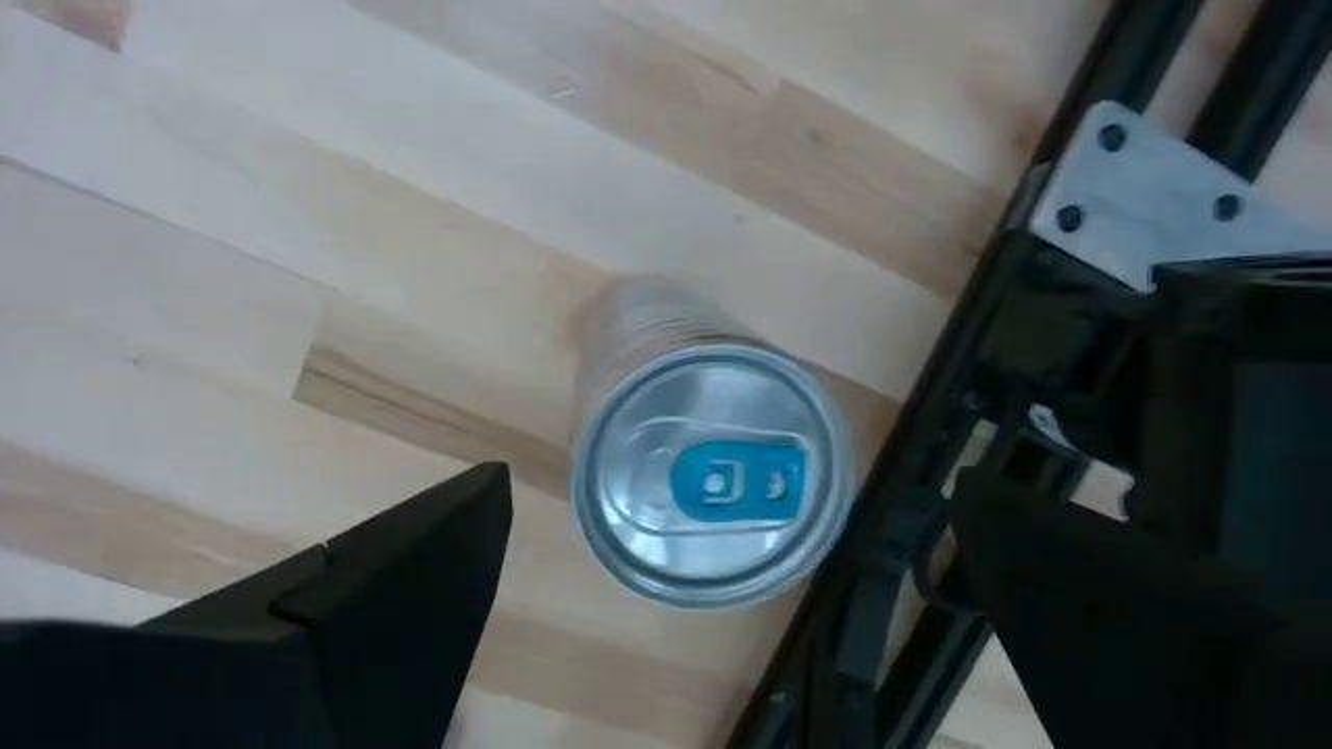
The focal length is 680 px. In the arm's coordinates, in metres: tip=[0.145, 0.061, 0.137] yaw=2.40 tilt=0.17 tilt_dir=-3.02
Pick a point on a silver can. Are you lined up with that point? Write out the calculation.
Silver can: pixel (714, 471)
Going straight down, the gripper lands at: (728, 467)
Offset right in the picture ≈ -0.002 m
Offset up in the picture ≈ -0.001 m
Picture right, in the arm's axes = (cos(yaw), sin(yaw)) = (cos(2.40), sin(2.40)) = (-0.737, 0.675)
Picture up, in the arm's axes = (-sin(yaw), cos(yaw)) = (-0.675, -0.737)
Move = offset right * picture right + offset up * picture up = -0.002 * (-0.737, 0.675) + (-0.001) * (-0.675, -0.737) = (0.002, -0.001) m
Goal = tip + move = (0.145, 0.061) + (0.002, -0.001) = (0.147, 0.060) m
Length of the move = sqrt(0.002^2 + (-0.001)^2) = 0.002 m
Lined up (within 0.02 m)? 0.002 < 0.02, so yes
